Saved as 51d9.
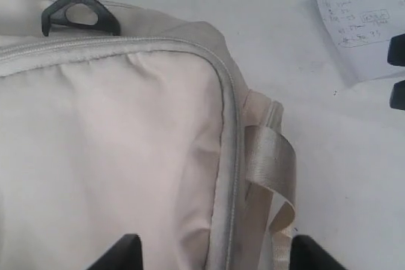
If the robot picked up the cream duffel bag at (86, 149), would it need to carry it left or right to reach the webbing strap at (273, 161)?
Right.
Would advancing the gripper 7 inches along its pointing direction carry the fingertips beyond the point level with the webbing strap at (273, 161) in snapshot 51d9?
Yep.
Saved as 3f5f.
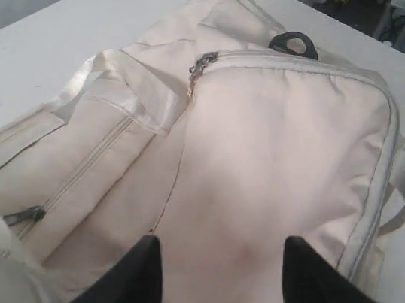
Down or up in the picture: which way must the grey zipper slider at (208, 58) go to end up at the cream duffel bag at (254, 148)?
Down.
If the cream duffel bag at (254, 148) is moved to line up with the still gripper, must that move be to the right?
Nope.
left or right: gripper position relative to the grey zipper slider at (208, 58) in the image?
Right.
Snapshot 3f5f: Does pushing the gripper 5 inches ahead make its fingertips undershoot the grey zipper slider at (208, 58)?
Yep.
